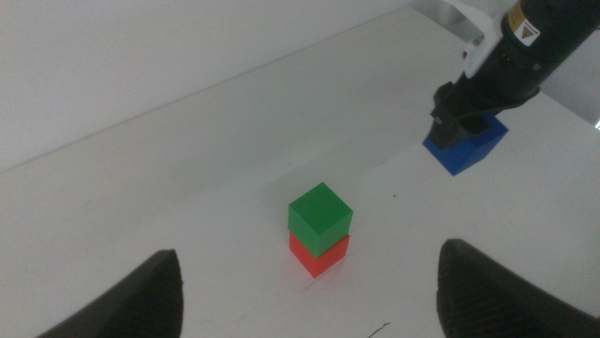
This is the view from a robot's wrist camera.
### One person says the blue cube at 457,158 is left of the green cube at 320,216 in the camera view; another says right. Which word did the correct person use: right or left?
Right

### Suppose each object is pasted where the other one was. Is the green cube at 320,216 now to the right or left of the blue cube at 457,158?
Right

